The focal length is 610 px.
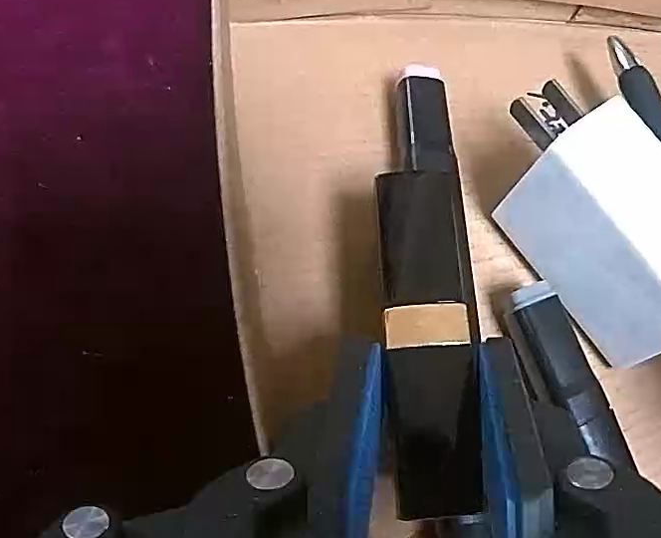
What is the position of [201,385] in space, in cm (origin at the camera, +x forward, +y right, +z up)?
(14.0, -3.0, -2.7)

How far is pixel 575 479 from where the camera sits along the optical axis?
0.08 m

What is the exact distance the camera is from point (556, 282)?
14.7 centimetres

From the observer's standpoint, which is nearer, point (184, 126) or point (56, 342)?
point (56, 342)

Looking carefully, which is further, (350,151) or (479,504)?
(350,151)

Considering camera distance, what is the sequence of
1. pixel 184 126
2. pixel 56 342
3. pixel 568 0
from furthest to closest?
1. pixel 568 0
2. pixel 184 126
3. pixel 56 342

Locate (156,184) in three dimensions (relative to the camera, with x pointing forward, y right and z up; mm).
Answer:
(155, -46, 21)

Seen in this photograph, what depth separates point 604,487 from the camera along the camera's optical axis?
0.242 ft

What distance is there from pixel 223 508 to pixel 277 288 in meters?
0.08

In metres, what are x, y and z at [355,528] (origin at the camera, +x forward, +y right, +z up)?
(0.082, 0.003, -0.037)

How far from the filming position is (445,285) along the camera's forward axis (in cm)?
12.3

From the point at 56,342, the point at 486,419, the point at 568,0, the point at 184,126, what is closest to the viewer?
the point at 486,419

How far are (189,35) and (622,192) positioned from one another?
13.0cm

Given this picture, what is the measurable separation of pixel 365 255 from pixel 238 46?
0.240 ft

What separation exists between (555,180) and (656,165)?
2.4 centimetres

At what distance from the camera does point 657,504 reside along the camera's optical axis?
0.223 ft

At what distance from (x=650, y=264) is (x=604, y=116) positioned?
0.04 m

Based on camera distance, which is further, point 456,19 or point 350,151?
point 456,19

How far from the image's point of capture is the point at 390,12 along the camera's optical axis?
0.18 m

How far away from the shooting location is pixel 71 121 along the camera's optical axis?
15.5 centimetres

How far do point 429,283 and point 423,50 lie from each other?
92 mm

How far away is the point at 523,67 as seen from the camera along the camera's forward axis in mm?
188

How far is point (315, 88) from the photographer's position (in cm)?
17.1
